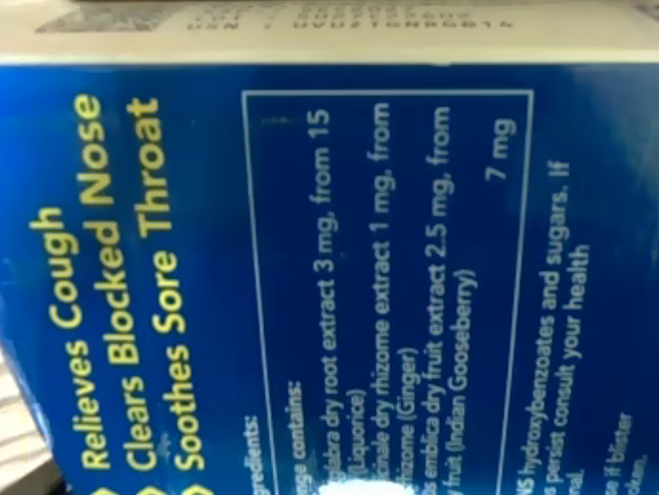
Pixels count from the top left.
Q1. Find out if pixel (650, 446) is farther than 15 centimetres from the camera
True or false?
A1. false

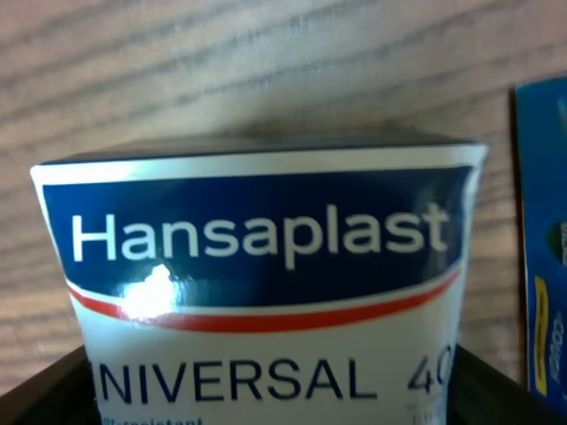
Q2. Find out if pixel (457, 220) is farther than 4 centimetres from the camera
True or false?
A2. true

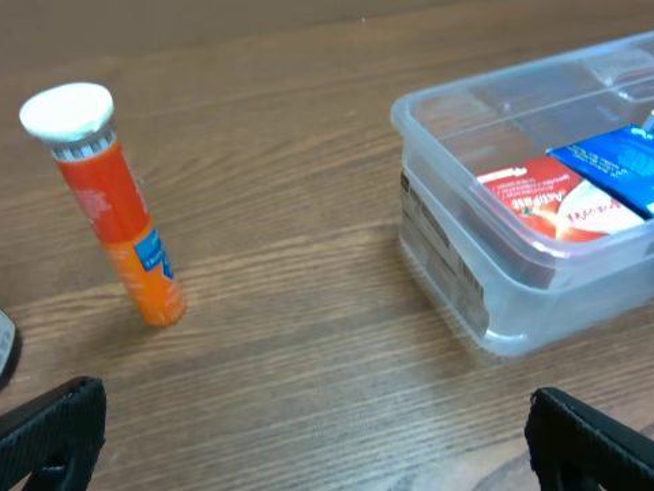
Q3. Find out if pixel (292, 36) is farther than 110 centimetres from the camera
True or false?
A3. false

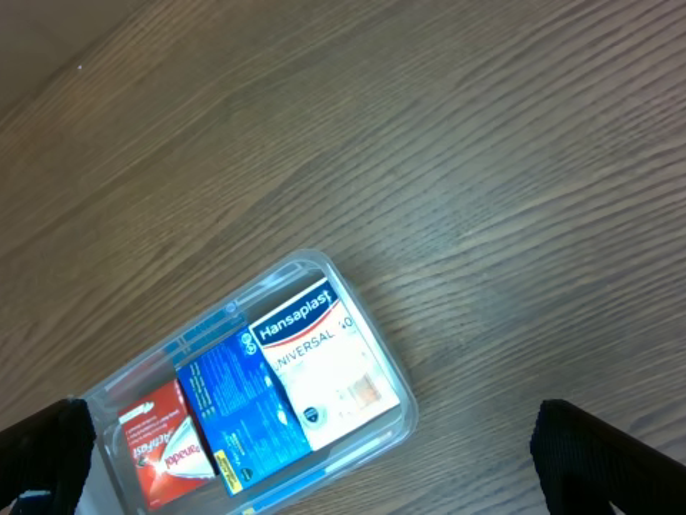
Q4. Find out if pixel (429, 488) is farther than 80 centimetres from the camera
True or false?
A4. false

